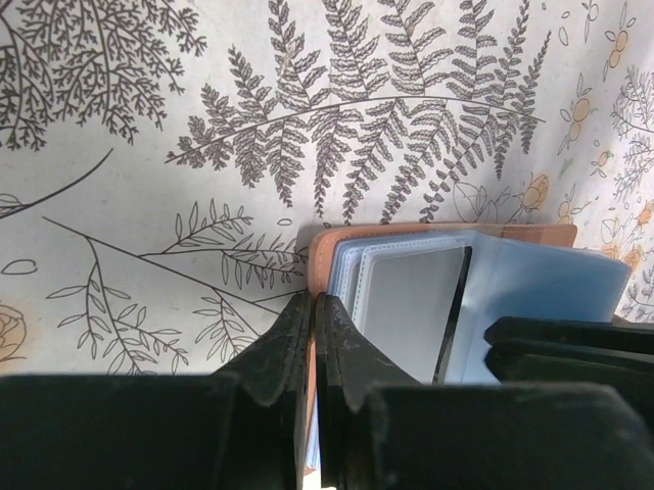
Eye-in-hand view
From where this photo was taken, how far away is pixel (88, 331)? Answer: About 4.6 in.
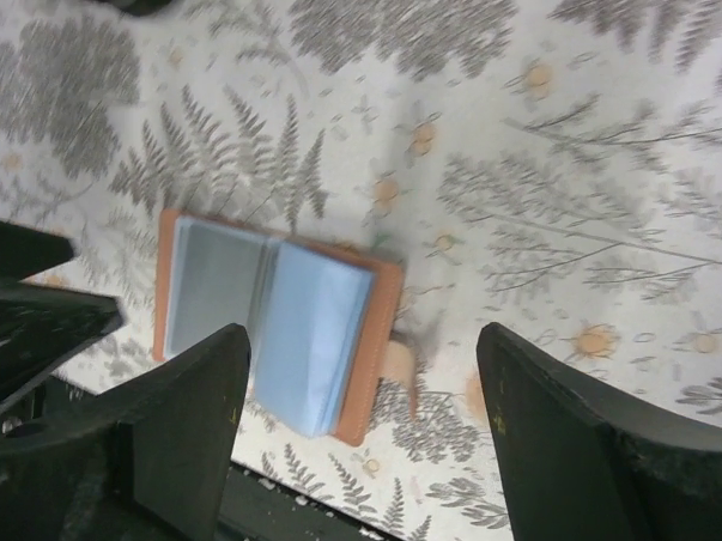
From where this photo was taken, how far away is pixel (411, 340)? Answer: About 11.4 in.
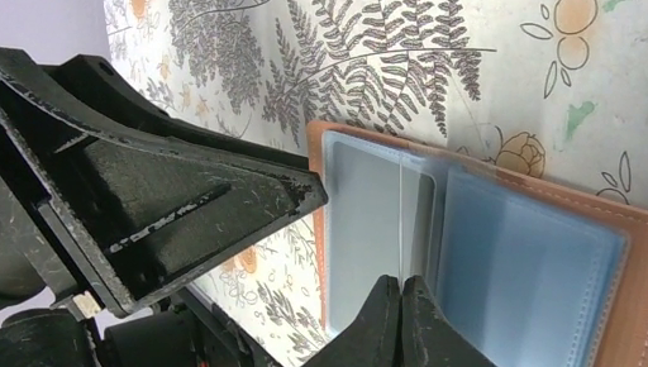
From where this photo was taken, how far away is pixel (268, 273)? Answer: About 12.9 in.
